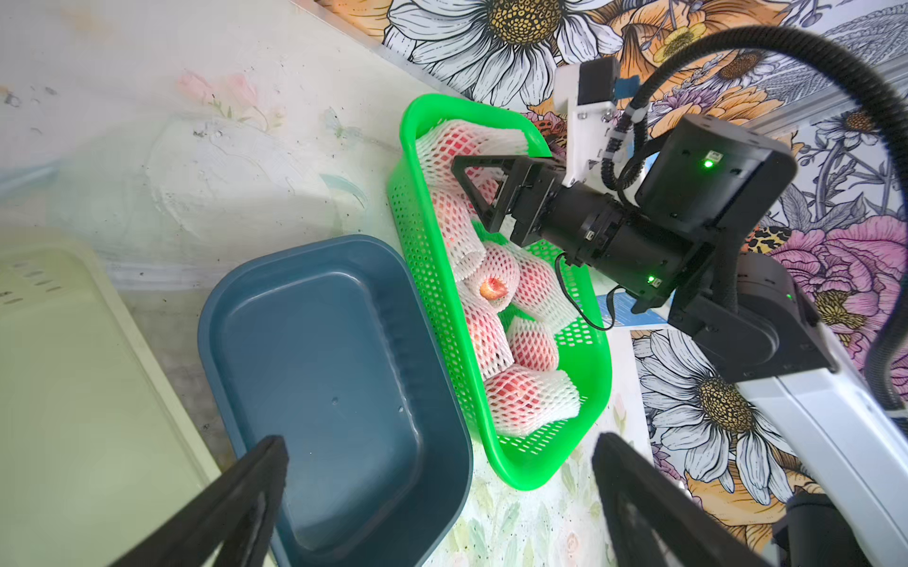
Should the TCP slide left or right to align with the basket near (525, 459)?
Hmm, right.
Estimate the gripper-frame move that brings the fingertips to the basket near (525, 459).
You'd move 7.8 cm to the right, 20.0 cm down and 13.6 cm forward.
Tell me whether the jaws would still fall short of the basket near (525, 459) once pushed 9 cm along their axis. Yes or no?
Yes
